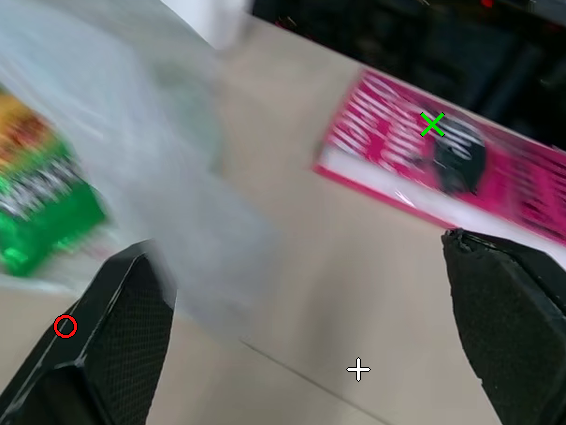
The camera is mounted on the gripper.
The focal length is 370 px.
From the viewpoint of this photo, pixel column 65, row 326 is 61 mm away.
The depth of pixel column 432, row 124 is 361 mm.
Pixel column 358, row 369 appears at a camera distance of 190 mm.
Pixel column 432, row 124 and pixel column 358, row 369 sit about 261 mm from each other.
